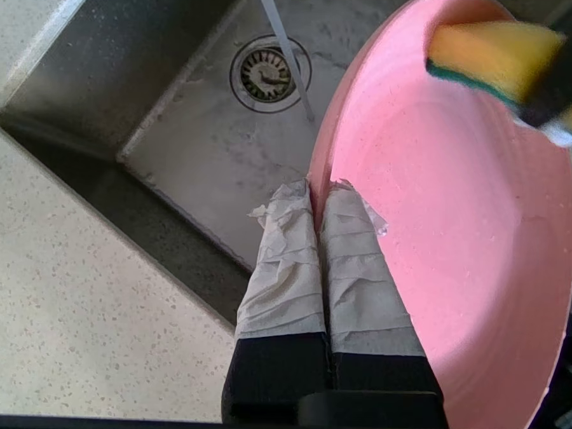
- I'm trying to tell which is farther from the camera, the dark sink at (182,145) or the point at (536,6).
= dark sink at (182,145)
- Need depth of the drain at (271,75) from the camera. Measure in centimetres.
= 63.8
- How much further away from here is the point at (41,370) than the pink plate at (454,223), in centimetres?
= 13.5
- Which of the two, the point at (203,284) or the point at (443,179), is further from the camera?
= point at (203,284)
- What is the distance between the camera and the point at (429,293), in centimetres?
= 21.1
- Give the depth of the point at (110,170) relative to the camera. Measure in centimetres.
= 58.8
- Need depth of the point at (105,145) from the camera. Measure in centimetres.
= 59.6
